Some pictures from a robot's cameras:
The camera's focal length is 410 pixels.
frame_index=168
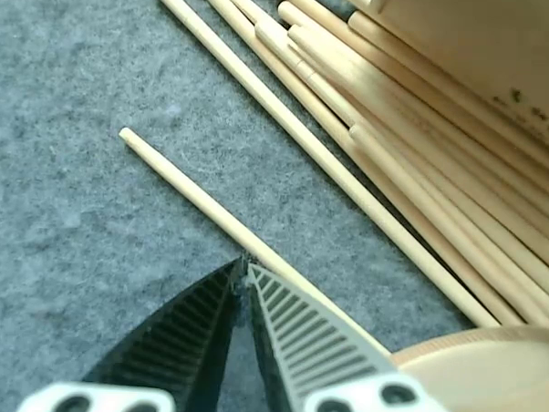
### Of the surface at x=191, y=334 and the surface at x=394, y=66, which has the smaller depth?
Looking at the surface at x=191, y=334 and the surface at x=394, y=66, what sits nearer the lens is the surface at x=191, y=334.

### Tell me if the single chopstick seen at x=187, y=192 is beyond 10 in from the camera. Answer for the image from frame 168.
no

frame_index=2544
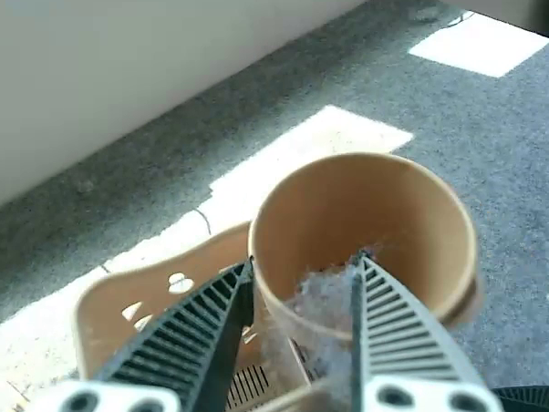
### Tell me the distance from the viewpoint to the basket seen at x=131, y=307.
Relative to the camera, the basket seen at x=131, y=307 sits at a depth of 7.4 in.

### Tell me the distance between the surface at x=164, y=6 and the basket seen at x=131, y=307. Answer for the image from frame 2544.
Measured point to point, the surface at x=164, y=6 and the basket seen at x=131, y=307 are 13.4 in apart.

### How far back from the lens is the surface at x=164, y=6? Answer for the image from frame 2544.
The z-distance from the camera to the surface at x=164, y=6 is 16.4 in.

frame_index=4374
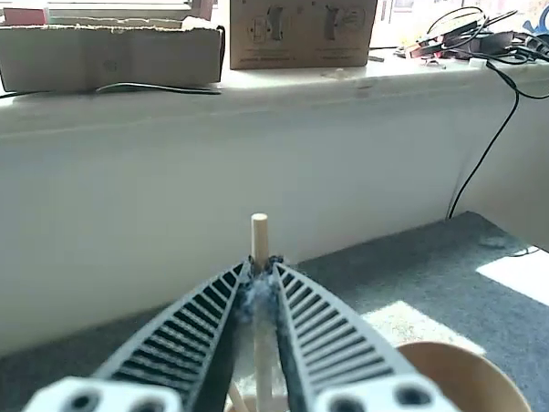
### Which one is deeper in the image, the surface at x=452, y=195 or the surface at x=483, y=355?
Of the pair the surface at x=483, y=355 and the surface at x=452, y=195, the one farther out is the surface at x=452, y=195.

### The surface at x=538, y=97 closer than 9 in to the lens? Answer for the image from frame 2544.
no

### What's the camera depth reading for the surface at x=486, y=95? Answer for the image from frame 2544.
The range from the camera to the surface at x=486, y=95 is 18.2 in.

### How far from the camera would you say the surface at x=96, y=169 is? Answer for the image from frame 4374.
Measured from the camera, the surface at x=96, y=169 is 15.9 in away.

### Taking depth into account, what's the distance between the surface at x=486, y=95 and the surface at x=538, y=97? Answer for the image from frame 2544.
Straight-line distance, the surface at x=486, y=95 to the surface at x=538, y=97: 2.1 in.

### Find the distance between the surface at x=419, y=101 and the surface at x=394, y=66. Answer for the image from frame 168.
Taking depth into account, the surface at x=419, y=101 and the surface at x=394, y=66 are 0.6 in apart.

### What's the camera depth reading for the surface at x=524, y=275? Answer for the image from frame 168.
The estimated depth of the surface at x=524, y=275 from the camera is 5.0 in.

